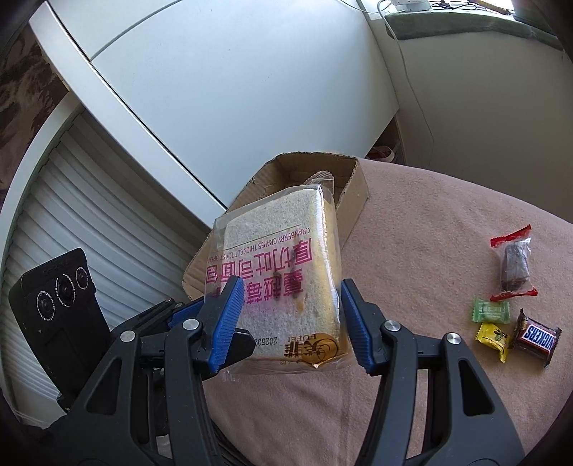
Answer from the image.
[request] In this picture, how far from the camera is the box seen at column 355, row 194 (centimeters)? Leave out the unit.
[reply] 25
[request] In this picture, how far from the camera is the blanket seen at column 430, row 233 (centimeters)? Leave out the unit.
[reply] 21
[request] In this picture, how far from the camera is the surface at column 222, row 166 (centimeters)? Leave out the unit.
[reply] 31
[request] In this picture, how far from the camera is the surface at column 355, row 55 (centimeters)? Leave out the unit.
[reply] 40
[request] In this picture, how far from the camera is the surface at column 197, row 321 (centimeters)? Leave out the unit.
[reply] 8
